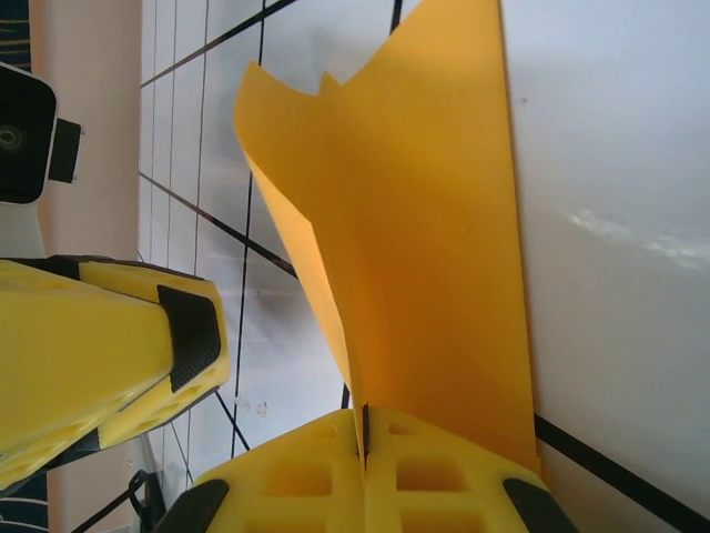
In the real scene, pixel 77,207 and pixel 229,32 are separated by 422 millimetres, point to point.
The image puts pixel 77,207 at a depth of 541 millimetres.
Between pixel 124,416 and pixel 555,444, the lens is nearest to pixel 555,444.
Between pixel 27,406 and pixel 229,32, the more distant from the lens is pixel 229,32.
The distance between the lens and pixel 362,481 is 63 millimetres.
